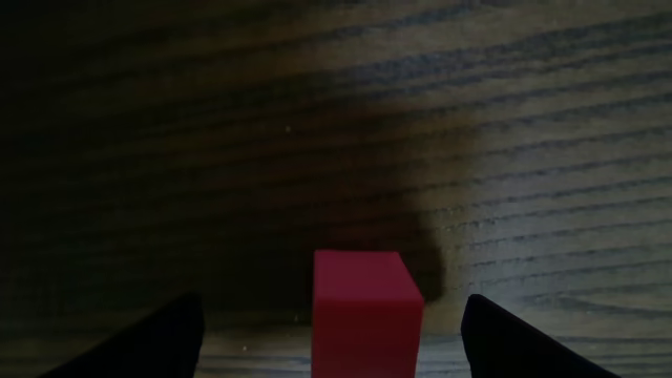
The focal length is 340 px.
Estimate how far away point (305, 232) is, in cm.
10.4
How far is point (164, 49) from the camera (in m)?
0.090
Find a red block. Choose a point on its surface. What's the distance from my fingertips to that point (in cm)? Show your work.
Where the fingertips would meet: at (330, 315), depth ≈ 9.7 cm
Red block: at (368, 298), depth ≈ 7.8 cm
Ahead = object depth − fingertip depth = 7.8 − 9.7 = -1.9 cm
Right of the fingertips ≈ 0.9 cm
Down from the fingertips ≈ -1.1 cm
Distance = √(ahead² + right² + down²) = √((-1.9)² + 0.9² + (-1.1)²) = 2.4 cm
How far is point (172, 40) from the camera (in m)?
0.090
